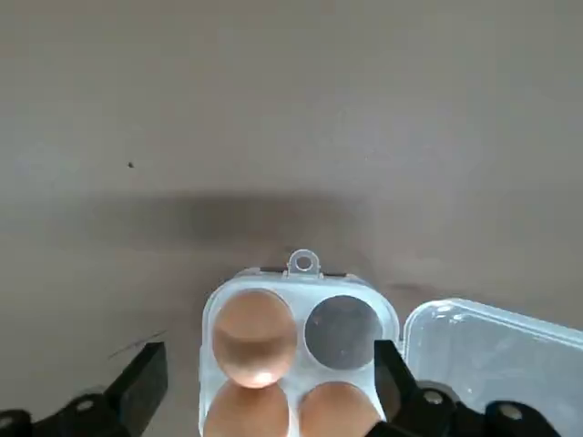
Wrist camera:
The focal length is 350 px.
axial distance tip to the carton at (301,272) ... 0.035 m
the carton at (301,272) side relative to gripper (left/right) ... Right
